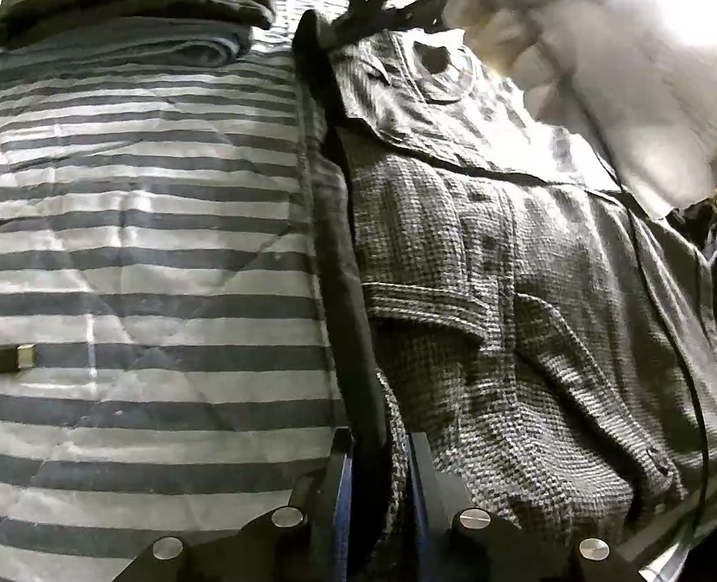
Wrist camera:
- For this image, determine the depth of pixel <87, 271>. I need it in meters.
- 0.138 m.
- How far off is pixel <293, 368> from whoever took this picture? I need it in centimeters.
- 14.7 cm.
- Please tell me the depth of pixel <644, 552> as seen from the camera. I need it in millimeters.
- 135 mm.
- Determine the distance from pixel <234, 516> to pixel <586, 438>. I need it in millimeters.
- 165 mm.
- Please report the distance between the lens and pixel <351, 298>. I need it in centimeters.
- 15.5 cm.
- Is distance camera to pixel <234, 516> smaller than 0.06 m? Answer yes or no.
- No.
